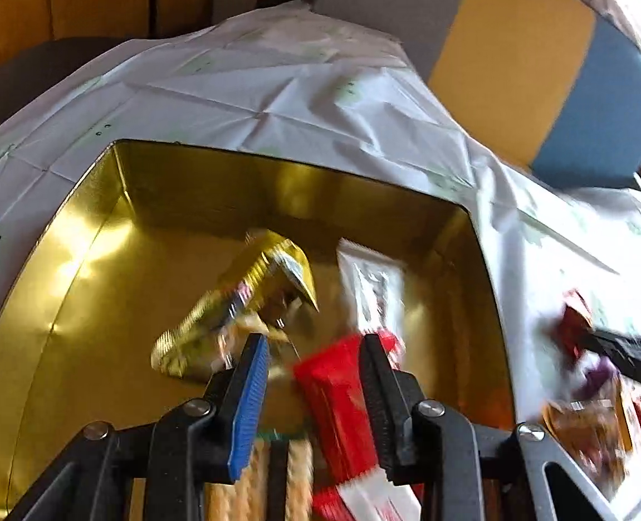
1. I want to know how far pixel (197, 22) is from the camera.
[A] 98.4 cm [B] 384.7 cm [C] 194.5 cm
[A]
2. What's the as-the-crow-flies distance from pixel (382, 230) to pixel (333, 51)?
[A] 40.7 cm [B] 28.2 cm
[A]
3. Pixel (424, 365) — depth?
[A] 20.9 cm [B] 11.5 cm
[A]
4. Depth estimate for pixel (361, 426), please.
[A] 15.4 cm [B] 4.6 cm [C] 8.4 cm [D] 28.2 cm
[A]
